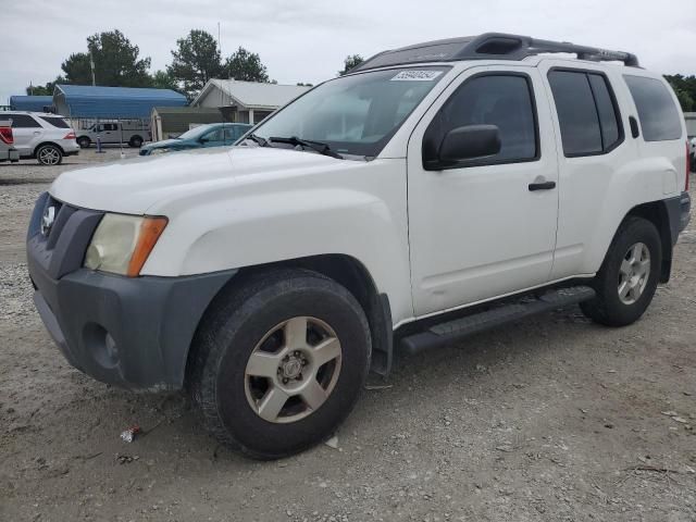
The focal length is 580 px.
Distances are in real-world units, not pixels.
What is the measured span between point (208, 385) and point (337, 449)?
0.77 m

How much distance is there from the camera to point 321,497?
2.42 metres

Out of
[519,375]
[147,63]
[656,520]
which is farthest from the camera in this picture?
[147,63]

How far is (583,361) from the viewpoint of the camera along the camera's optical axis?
3.80 metres

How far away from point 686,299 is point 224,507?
14.8 feet

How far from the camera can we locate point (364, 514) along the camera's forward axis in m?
2.32

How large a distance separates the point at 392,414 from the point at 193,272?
143cm

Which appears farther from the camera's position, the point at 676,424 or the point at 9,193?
the point at 9,193

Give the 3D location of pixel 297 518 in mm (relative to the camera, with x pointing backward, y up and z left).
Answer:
(-2303, -1025, 202)

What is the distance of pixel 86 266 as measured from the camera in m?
2.32

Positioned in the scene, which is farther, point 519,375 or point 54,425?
point 519,375

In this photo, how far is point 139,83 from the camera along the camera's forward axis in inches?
3000

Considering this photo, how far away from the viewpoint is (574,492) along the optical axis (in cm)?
244

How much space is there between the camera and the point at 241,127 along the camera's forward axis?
53.2ft

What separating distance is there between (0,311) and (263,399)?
321 cm

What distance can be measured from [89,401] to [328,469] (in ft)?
4.88

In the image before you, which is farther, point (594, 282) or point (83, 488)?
point (594, 282)

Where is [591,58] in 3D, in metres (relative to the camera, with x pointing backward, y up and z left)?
(-4.08, 1.43, -1.72)

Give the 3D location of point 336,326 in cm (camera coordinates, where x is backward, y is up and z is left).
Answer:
(-262, -30, 5)

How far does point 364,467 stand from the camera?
103 inches

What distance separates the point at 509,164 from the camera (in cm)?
326

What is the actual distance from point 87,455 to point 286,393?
1026 mm

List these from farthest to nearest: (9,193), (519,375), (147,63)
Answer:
1. (147,63)
2. (9,193)
3. (519,375)
